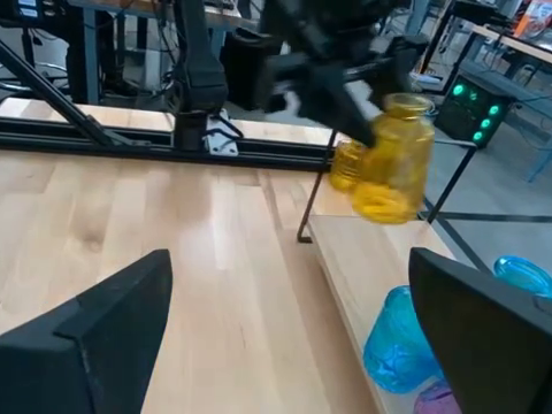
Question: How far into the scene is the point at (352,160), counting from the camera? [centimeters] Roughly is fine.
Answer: 67

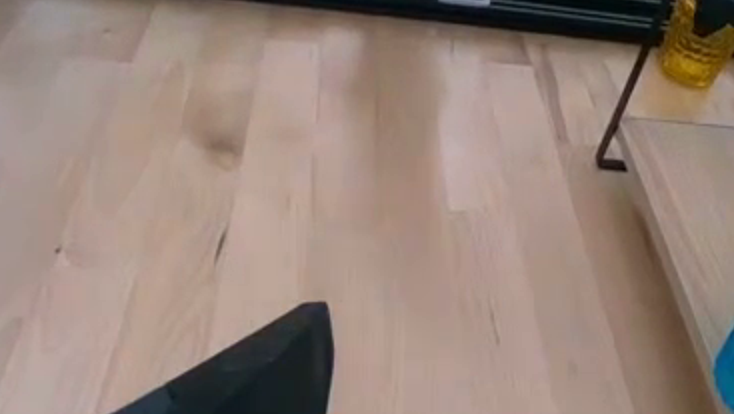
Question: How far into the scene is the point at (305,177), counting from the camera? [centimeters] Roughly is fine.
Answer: 46

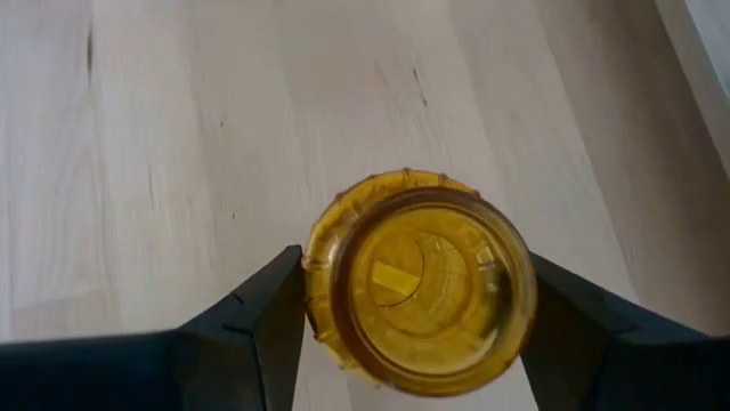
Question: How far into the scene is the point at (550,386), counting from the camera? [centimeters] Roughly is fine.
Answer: 8

